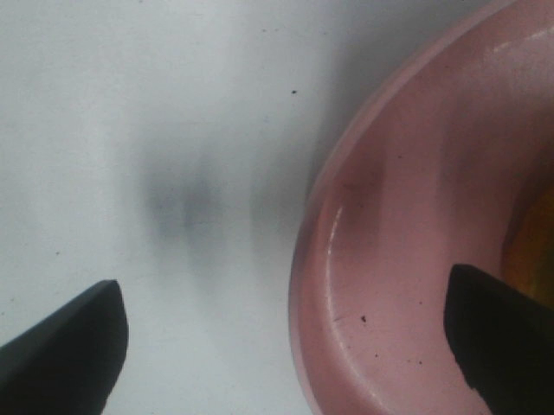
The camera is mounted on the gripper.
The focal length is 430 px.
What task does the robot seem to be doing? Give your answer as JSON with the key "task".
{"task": "picking up or placing an orange-brown item on a pink dish"}
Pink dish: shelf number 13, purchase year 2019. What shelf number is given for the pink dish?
13
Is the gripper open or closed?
It is open.
Report the depth value at the spot at pixel (x=254, y=332).
16.5 centimetres
What distance is the spot at pixel (x=474, y=77) from the camera at?
14.3 centimetres
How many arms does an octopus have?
Eight arms
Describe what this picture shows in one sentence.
A close-up, slightly blurry view from above shows part of a pink dish with an orange-brown item at its right side, on a pale grey surface, with two dark gripper fingers at the lower edges.
